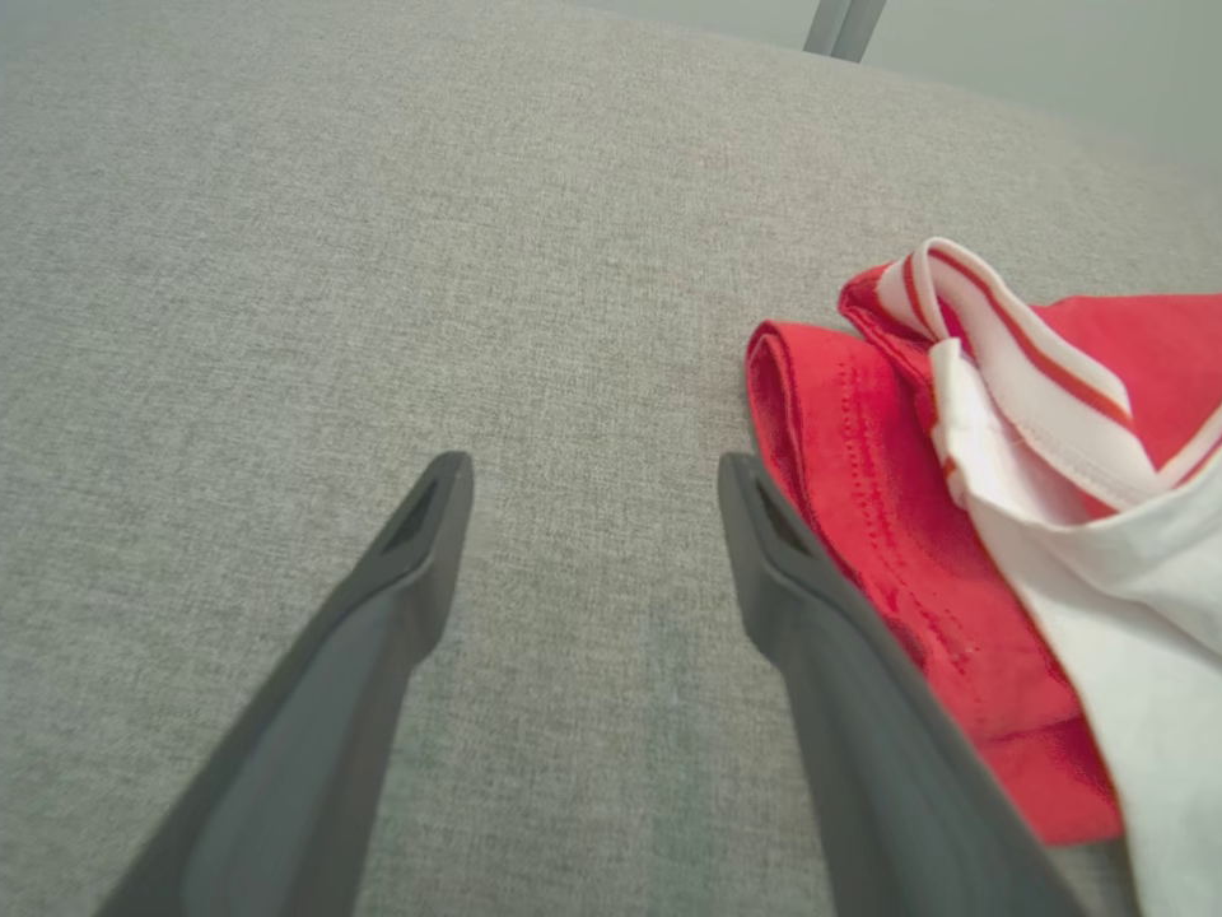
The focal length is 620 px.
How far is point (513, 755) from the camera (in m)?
0.117
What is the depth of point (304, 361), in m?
0.157
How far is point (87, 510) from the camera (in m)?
0.129
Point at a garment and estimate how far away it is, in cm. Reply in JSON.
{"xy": [845, 447], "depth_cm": 14.3}
